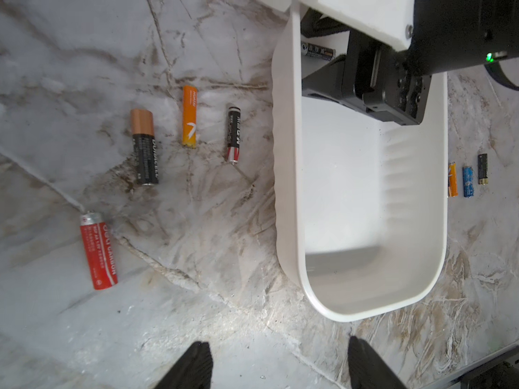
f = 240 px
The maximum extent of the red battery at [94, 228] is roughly 1.9 in.
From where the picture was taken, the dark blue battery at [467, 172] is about 13.5 in away.
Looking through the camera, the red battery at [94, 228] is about 6.1 in away.
